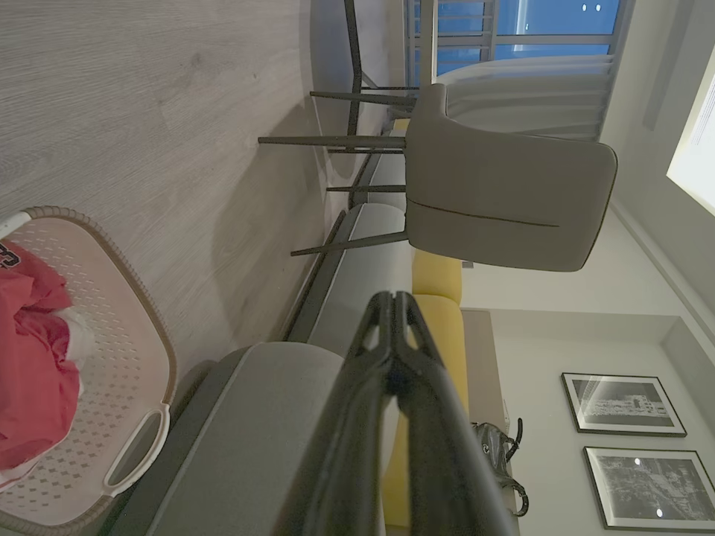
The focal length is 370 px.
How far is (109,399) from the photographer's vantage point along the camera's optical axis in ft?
1.621

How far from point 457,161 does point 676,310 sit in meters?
2.206

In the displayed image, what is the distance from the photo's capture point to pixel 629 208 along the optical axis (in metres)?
3.036

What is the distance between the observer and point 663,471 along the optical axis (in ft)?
5.255

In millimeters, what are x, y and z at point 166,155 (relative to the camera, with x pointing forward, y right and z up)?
(689, -344, 206)

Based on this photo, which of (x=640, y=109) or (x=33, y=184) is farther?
(x=640, y=109)

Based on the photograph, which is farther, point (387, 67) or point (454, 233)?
point (387, 67)

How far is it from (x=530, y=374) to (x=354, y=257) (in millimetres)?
1468

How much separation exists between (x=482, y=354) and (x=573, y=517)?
35.62 inches

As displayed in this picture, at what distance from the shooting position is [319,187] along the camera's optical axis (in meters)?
1.477

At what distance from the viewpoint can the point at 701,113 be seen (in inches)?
82.08

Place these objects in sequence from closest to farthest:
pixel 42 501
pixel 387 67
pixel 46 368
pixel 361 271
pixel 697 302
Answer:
pixel 42 501 < pixel 46 368 < pixel 361 271 < pixel 697 302 < pixel 387 67

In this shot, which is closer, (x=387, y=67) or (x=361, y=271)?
(x=361, y=271)

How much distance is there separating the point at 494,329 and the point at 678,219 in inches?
65.84

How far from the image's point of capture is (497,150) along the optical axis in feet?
2.867

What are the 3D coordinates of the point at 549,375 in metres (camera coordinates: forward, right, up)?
(2.128, 1.177, -0.665)

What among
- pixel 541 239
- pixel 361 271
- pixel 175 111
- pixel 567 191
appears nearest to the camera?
pixel 175 111

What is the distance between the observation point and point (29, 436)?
413mm

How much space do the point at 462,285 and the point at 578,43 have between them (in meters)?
2.429

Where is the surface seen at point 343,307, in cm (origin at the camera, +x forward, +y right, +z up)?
(122.8, -4.4, -12.7)

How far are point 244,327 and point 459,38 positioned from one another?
3.253 metres

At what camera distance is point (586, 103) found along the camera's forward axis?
281.4cm

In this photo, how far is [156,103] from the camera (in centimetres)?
65.5
